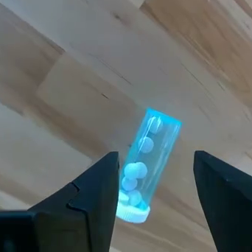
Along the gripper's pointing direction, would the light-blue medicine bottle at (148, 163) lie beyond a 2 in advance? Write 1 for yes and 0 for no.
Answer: 0
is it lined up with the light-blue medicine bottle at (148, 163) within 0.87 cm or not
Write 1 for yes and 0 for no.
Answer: 0
